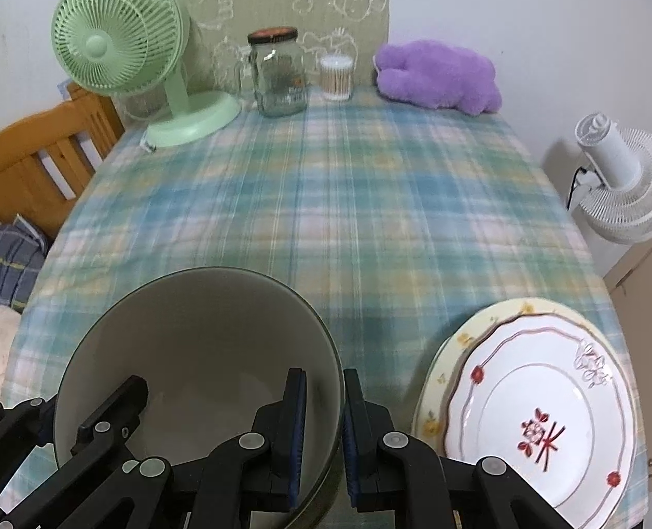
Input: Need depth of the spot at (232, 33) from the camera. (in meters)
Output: 0.440 meters.
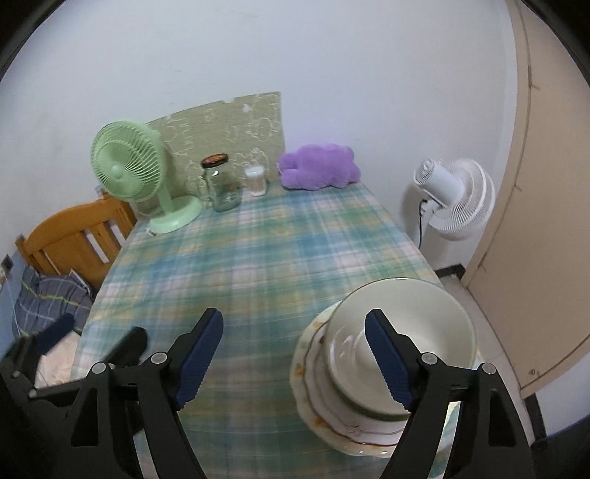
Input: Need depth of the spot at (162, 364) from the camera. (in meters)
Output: 0.066 meters.
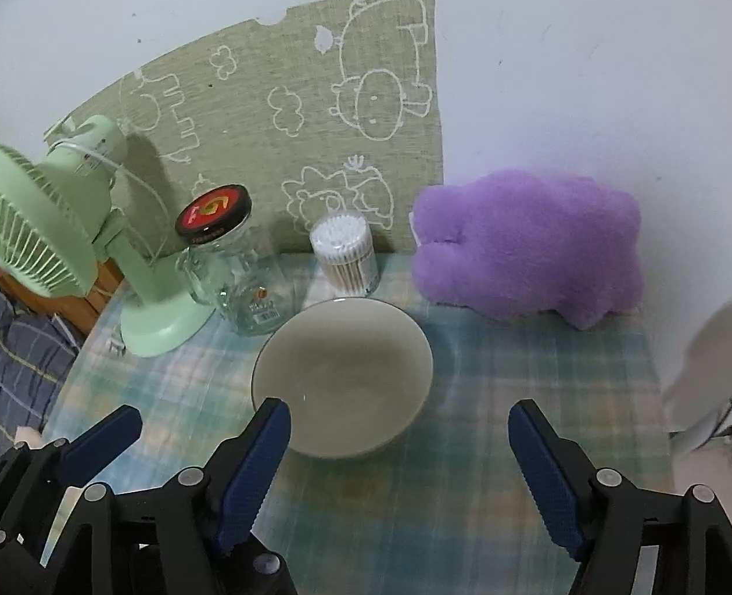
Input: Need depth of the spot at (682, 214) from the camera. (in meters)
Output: 0.266 meters.
